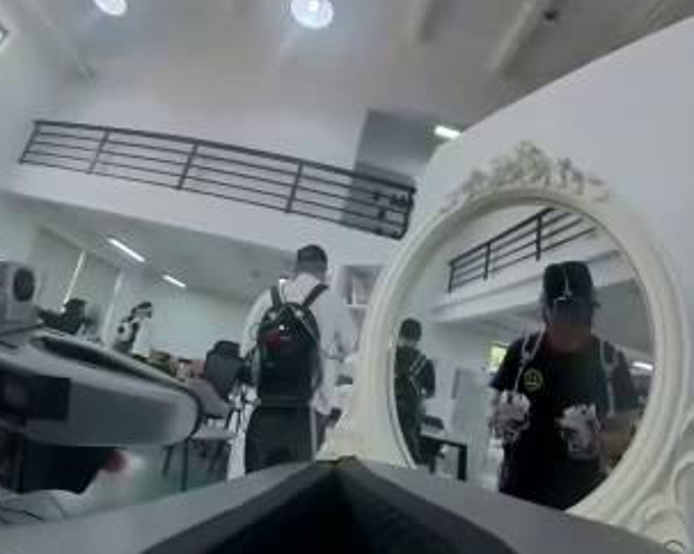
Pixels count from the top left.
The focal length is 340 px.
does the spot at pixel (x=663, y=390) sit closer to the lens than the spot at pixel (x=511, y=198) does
yes
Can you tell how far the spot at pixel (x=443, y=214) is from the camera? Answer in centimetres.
72.0 centimetres
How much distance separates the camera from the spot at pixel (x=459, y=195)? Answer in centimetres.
70.3 centimetres
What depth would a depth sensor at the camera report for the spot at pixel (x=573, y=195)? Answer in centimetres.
56.0 centimetres
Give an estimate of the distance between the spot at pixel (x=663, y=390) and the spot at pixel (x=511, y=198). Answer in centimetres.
43.5 centimetres
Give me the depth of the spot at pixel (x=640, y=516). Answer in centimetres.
33.2 centimetres
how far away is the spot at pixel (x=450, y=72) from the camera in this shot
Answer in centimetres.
434.2 centimetres
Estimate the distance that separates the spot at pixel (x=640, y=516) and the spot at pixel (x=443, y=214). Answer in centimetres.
64.0 centimetres
